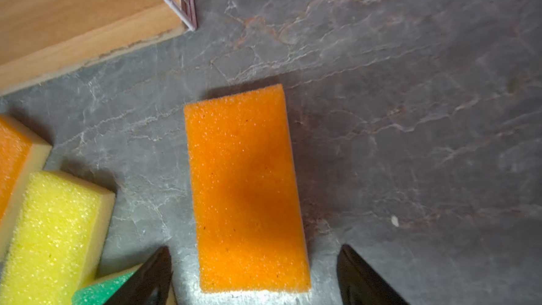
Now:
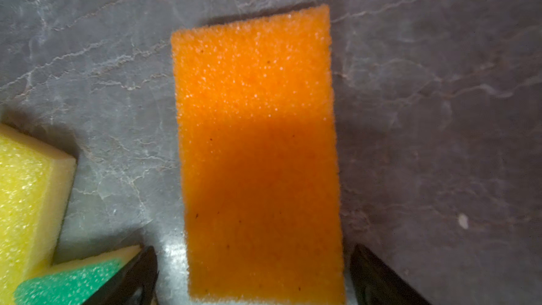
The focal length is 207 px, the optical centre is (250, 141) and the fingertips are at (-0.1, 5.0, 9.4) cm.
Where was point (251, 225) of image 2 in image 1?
[242, 232]
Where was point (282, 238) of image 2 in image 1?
[262, 240]
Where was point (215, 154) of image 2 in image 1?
[215, 183]
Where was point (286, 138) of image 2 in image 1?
[261, 170]
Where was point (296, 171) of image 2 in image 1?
[269, 192]
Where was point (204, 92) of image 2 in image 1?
[206, 142]
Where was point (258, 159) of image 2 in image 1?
[243, 185]
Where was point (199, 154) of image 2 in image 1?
[204, 184]
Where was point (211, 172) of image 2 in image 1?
[213, 197]
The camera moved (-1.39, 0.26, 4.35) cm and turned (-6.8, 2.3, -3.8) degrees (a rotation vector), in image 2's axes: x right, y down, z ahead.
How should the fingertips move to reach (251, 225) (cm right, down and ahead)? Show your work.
Match in image 1: (242, 232)
Lens distortion: small
Without the rotation = (242, 232) rotated by (6.8, -2.3, 3.8) degrees = (229, 203)
Parallax in x = 229 - 251 = -22 px
Pixels from centre = 229 - 250 = -21 px
Depth = (focal length · move right - pixels from centre · move ahead) / parallax = (207 · (-1.39) - (-21) · 4.35) / (-22) = (-287.73 - (-91.35)) / (-22) = -196.38 / (-22) = 8.9 cm
Right of the camera ≈ 0.0 cm
Down from the camera ≈ 3.4 cm
From the fingertips = (right, down, depth) - fingertips = (0.0, 3.4, 8.9) - (-0.1, 5.0, 9.4) = (0.1, -1.6, -0.5) cm
Between the fingers? maybe
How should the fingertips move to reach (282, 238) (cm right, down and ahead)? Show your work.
Match in image 1: (262, 240)
Lens distortion: small
Without the rotation = (262, 240) rotated by (6.8, -2.3, 3.8) degrees = (248, 212)
Parallax in x = 248 - 282 = -34 px
Pixels from centre = 248 - 250 = -2 px
Depth = (focal length · move right - pixels from centre · move ahead) / parallax = (207 · (-1.39) - (-2) · 4.35) / (-34) = (-287.73 - (-8.7)) / (-34) = -279.03 / (-34) = 8.2 cm
Right of the camera ≈ 1.3 cm
Down from the camera ≈ 3.6 cm
From the fingertips = (right, down, depth) - fingertips = (1.3, 3.6, 8.2) - (-0.1, 5.0, 9.4) = (1.4, -1.4, -1.2) cm
Between the fingers? no
